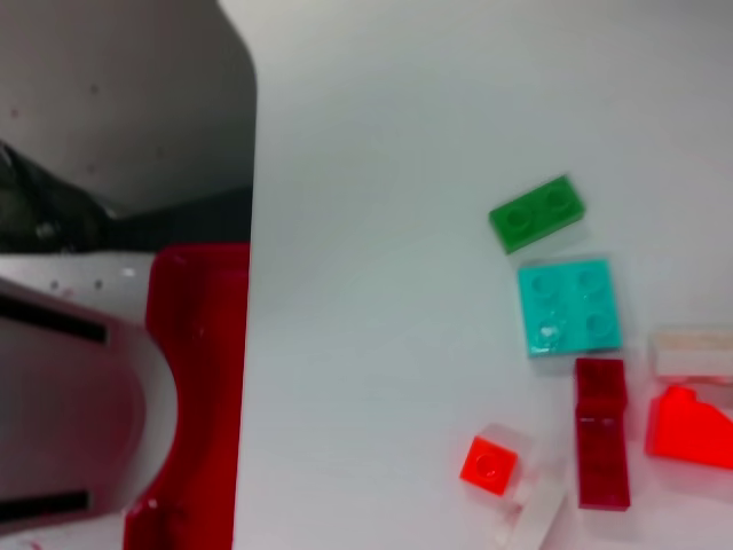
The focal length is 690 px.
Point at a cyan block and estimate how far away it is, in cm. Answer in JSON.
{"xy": [568, 300], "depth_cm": 24.4}
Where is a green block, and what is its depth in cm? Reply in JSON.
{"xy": [543, 211], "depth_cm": 25.4}
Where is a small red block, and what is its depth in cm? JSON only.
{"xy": [489, 464], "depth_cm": 23.6}
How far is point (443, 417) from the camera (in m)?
0.250
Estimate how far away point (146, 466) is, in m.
0.708
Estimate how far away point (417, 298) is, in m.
0.262
